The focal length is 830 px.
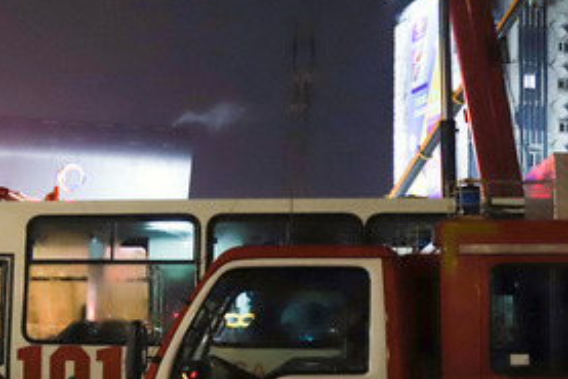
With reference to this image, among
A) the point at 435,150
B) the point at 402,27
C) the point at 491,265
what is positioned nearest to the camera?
the point at 491,265

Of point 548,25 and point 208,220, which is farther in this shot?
point 548,25

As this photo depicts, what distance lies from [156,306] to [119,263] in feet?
1.64

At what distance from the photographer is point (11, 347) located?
22.6 ft

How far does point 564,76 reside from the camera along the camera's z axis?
5574cm

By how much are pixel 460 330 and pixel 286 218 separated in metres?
3.22

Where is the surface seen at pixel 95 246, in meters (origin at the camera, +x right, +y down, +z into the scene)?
(-1.67, 0.50, 7.14)

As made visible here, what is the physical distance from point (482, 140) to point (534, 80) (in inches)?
1864

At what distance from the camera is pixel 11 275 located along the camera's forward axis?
7.02m

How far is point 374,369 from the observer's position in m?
4.34

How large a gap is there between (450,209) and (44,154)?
178 feet

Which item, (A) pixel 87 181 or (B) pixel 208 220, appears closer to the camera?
(B) pixel 208 220

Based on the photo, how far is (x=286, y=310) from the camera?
190 inches

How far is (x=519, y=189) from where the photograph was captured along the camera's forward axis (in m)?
6.04

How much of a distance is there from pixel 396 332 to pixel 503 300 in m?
0.56

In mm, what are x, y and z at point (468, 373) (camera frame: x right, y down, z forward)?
(919, 941, 4312)

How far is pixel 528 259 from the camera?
14.6 feet

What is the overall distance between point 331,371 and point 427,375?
55 cm

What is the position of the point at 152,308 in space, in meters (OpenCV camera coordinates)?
(-1.15, 1.04, 7.09)

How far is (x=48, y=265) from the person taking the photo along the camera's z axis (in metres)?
7.06

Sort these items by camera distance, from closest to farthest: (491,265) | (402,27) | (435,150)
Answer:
(491,265) < (435,150) < (402,27)

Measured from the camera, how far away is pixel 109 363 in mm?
6793
